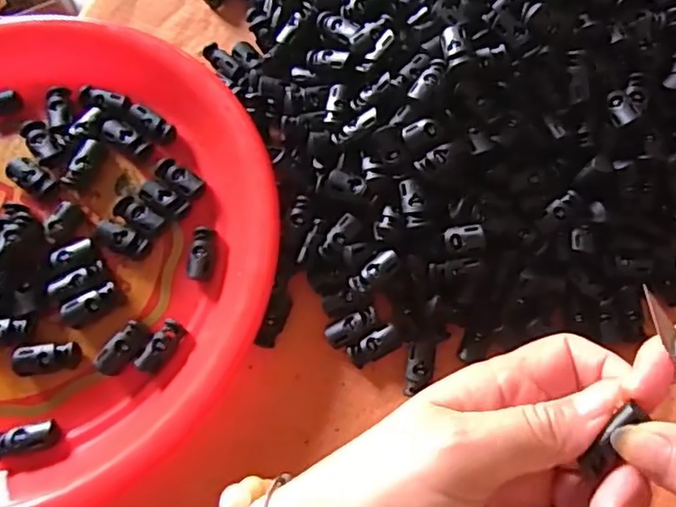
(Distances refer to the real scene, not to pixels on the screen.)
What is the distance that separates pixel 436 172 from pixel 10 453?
0.775 feet

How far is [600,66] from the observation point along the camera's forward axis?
283 mm

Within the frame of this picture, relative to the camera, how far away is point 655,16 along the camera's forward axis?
29.1 cm

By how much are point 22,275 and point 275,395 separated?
0.457ft

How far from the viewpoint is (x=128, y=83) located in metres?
0.365

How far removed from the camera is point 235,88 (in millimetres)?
356

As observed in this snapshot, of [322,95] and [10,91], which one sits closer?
[322,95]

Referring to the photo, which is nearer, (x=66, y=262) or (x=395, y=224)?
(x=395, y=224)

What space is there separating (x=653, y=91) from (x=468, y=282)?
139 millimetres

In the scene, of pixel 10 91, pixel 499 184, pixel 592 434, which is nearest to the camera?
pixel 592 434

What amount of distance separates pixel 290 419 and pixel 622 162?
0.697 ft

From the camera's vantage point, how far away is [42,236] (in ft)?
1.134

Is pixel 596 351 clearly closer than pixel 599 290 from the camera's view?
Yes

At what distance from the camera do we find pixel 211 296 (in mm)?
339

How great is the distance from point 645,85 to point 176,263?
26.4 centimetres

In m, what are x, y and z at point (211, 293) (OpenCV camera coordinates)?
(-0.063, 0.019, 0.340)

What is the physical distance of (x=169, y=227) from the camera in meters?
0.349

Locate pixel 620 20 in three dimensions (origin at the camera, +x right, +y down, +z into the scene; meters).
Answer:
(0.148, -0.123, 0.288)

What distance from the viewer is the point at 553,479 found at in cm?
21.8

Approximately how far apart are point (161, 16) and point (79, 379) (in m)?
0.216

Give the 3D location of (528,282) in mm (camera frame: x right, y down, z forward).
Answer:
(96, 14, 294)

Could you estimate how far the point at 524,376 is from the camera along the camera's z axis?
21.8cm

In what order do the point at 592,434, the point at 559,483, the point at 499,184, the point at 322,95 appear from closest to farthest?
the point at 592,434 < the point at 559,483 < the point at 499,184 < the point at 322,95
